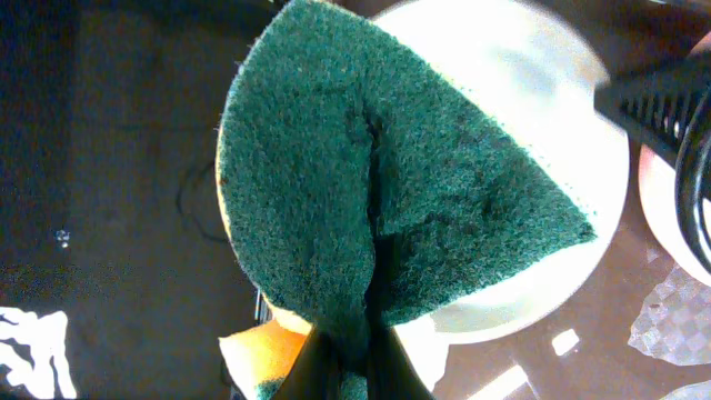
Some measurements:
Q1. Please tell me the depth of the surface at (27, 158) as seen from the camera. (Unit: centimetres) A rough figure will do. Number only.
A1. 19

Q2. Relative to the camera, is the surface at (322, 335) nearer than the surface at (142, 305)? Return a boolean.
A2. True

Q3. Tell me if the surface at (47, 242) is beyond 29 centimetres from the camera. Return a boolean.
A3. False

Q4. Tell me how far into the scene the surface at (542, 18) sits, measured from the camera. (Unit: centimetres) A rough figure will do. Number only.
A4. 20

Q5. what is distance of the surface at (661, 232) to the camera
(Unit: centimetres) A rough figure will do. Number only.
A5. 23

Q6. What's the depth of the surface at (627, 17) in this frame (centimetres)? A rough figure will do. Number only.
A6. 22

